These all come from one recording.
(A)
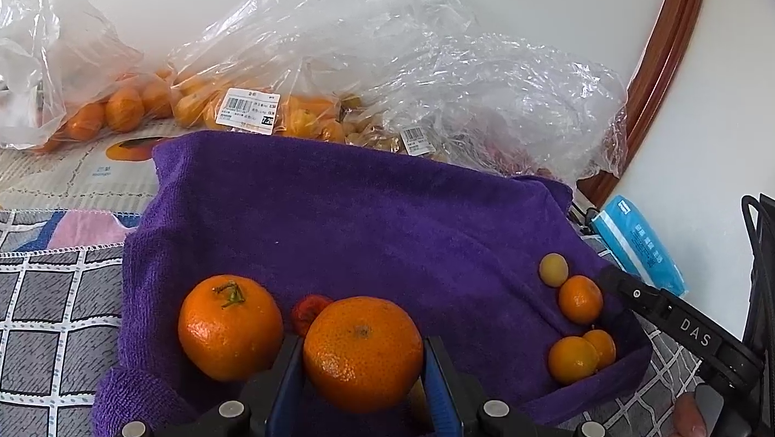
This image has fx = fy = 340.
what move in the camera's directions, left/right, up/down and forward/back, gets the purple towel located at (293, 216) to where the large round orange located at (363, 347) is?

45 millimetres to the right, 55 millimetres down, 110 millimetres back

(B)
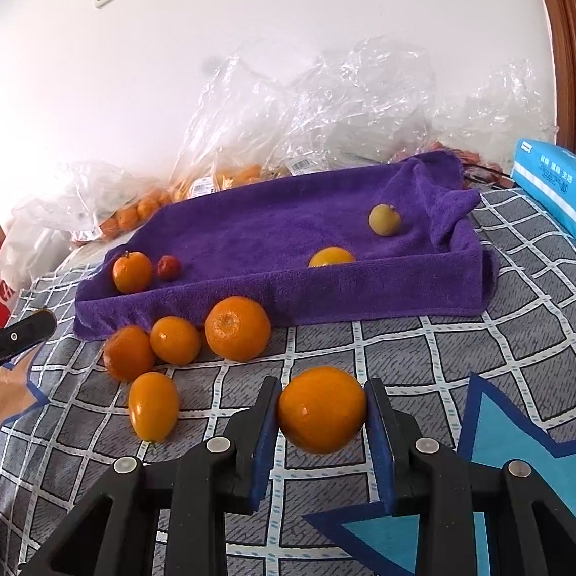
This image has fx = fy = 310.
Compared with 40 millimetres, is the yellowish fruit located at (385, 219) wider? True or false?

False

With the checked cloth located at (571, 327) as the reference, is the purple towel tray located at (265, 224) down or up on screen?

Up

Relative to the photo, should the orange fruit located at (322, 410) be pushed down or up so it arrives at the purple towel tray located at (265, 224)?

Up

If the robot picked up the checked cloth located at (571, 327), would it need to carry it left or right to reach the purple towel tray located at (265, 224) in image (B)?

Left

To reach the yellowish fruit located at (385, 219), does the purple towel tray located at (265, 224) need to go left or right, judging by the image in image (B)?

Right

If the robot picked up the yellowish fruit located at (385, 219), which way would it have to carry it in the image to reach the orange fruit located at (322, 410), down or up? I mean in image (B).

Down

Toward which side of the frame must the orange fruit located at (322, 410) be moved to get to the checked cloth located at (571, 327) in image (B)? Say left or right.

Right

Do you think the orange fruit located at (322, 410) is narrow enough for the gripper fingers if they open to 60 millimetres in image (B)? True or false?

True

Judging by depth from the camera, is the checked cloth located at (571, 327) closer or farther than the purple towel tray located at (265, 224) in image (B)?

Closer

